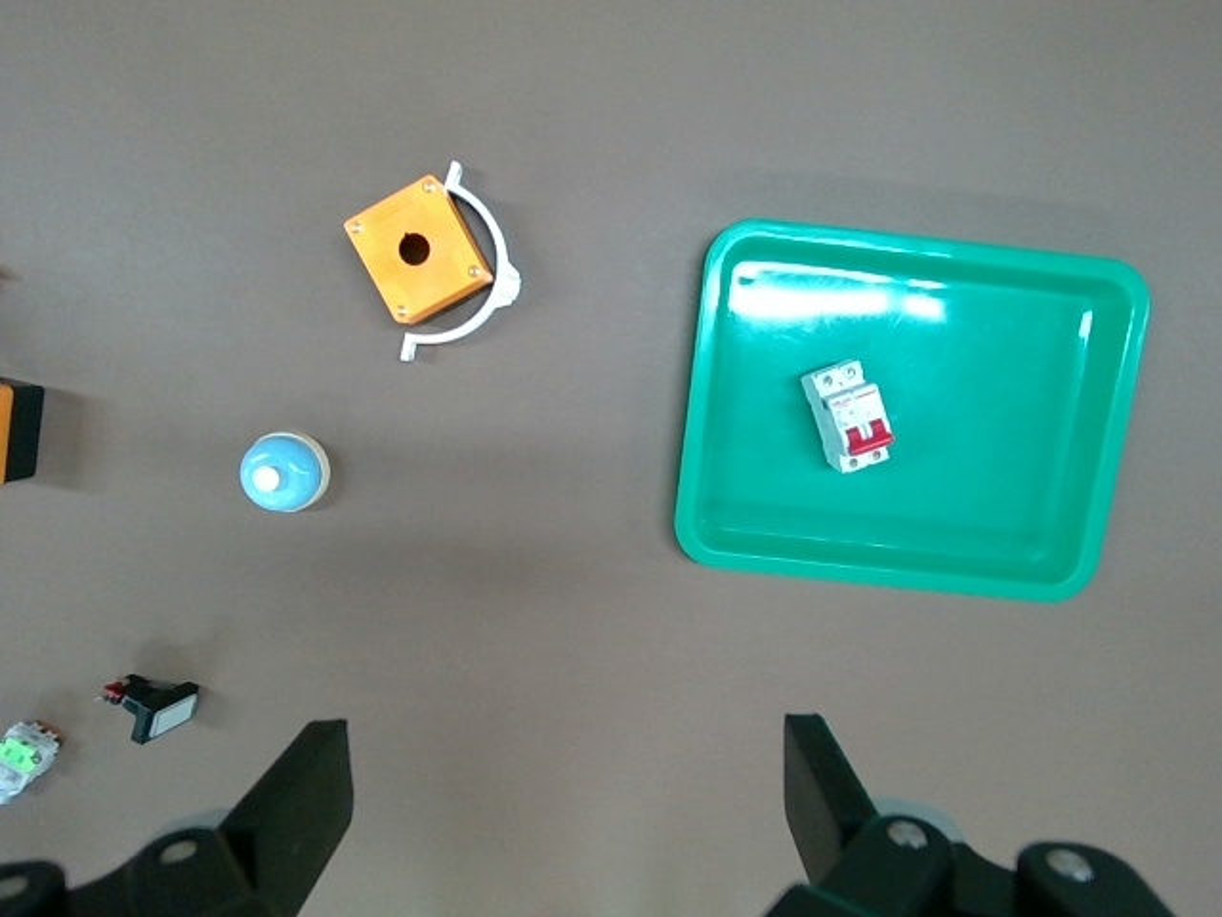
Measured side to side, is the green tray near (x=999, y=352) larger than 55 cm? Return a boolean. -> false
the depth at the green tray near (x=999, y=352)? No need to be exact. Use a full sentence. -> Relative to the camera, the green tray near (x=999, y=352) sits at a depth of 57 cm.
